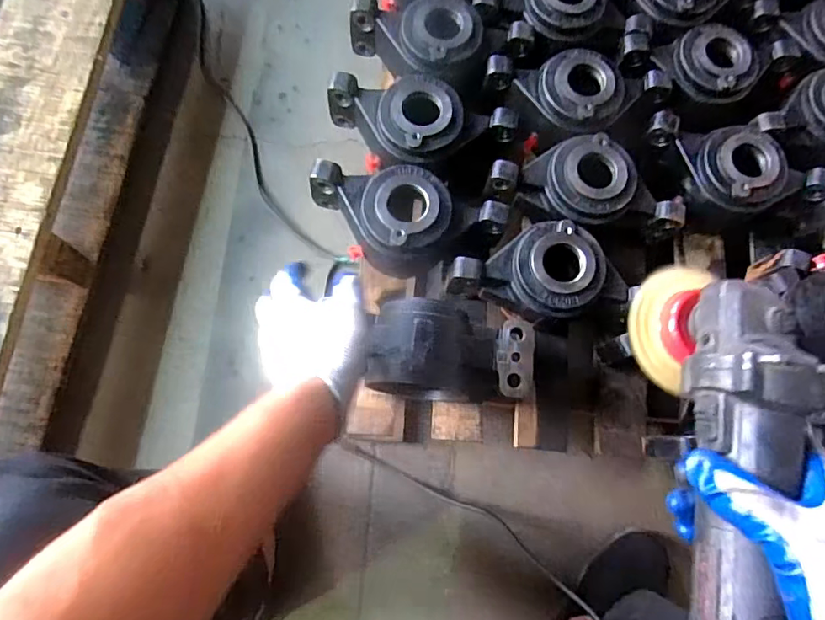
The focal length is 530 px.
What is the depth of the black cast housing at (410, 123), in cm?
64.9
